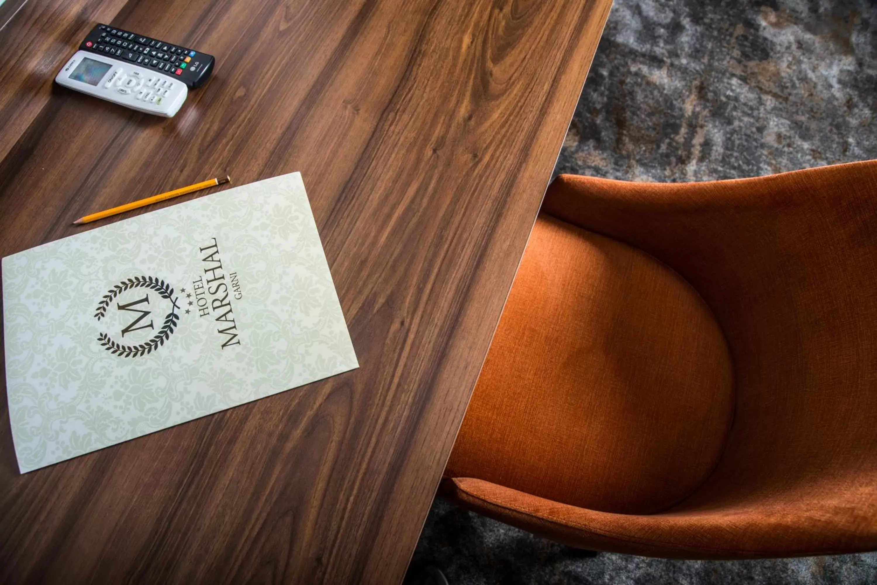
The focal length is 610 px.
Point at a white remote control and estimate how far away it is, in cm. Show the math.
Location: (124, 84)
Endpoints: (62, 68), (185, 100)
Span in the image = sqrt((185 - 62)^2 + (100 - 68)^2) = 127 px
Actual span ≈ 15.3 cm
Depth = focal length * actual span / span in the image = 610 * 15.3 / 127 = 73.5 cm
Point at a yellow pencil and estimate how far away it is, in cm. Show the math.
Location: (152, 199)
Endpoints: (73, 223), (231, 178)
Span in the image = sqrt((231 - 73)^2 + (223 - 178)^2) = 164 px
Actual span ≈ 18.8 cm
Depth = focal length * actual span / span in the image = 610 * 18.8 / 164 = 69.9 cm
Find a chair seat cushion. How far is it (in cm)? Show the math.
Location: (598, 381)
Endpoints: (593, 507), (603, 238)
Span in the image = sqrt((603 - 593)^2 + (507 - 238)^2) = 269 px
Actual span ≈ 36.7 cm
Depth = focal length * actual span / span in the image = 610 * 36.7 / 269 = 83.2 cm
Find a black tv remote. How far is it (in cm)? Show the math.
Location: (151, 54)
Endpoints: (86, 37), (212, 70)
Span in the image = sqrt((212 - 86)^2 + (70 - 37)^2) = 130 px
Actual span ≈ 16.1 cm
Depth = focal length * actual span / span in the image = 610 * 16.1 / 130 = 75.5 cm
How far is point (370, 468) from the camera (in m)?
0.620
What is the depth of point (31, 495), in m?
0.609
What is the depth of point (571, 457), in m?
0.805
